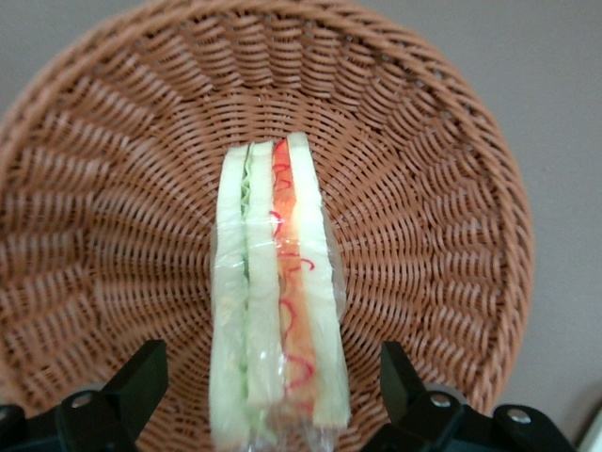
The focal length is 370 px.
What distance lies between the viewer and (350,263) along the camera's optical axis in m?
0.233

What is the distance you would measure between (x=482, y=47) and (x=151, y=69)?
212 mm

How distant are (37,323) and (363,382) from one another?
19.7 cm

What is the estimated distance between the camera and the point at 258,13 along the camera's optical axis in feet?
0.600

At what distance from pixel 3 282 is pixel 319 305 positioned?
0.557 ft

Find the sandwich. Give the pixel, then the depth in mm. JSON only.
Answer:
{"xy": [273, 301], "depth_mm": 140}

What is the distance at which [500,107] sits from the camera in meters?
0.249

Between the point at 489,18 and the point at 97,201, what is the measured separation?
282 millimetres

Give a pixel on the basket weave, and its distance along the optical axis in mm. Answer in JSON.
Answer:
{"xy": [423, 217], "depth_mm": 232}

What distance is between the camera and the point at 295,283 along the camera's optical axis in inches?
5.60

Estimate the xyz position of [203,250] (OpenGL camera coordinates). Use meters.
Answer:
(-0.062, -0.012, -0.227)

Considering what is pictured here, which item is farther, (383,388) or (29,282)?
(29,282)

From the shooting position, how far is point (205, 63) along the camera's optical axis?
20.2 centimetres

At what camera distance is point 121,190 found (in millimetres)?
222

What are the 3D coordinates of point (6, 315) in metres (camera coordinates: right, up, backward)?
(-0.156, -0.044, -0.190)

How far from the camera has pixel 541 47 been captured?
248mm

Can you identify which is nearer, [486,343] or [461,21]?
[486,343]

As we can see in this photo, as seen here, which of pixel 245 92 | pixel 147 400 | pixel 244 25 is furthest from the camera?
pixel 245 92

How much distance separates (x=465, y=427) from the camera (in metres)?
0.099
